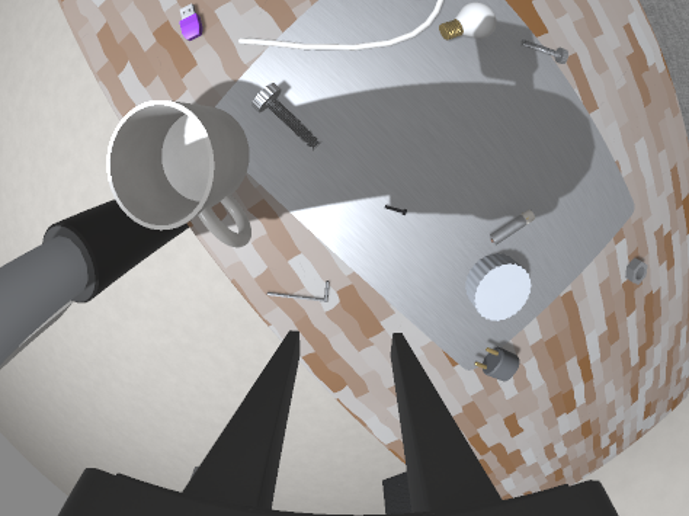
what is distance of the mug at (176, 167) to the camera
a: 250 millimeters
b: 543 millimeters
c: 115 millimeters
a: 250 millimeters
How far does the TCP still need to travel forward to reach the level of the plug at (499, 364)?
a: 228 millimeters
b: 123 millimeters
b: 123 millimeters
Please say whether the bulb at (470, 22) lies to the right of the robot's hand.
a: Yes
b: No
a: Yes
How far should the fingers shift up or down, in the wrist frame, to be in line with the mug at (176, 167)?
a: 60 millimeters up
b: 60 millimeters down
a: 60 millimeters up
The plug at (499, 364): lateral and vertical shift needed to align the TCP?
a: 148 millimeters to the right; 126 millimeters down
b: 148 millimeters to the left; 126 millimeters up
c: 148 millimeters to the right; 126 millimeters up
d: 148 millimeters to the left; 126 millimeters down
a: 148 millimeters to the right; 126 millimeters down
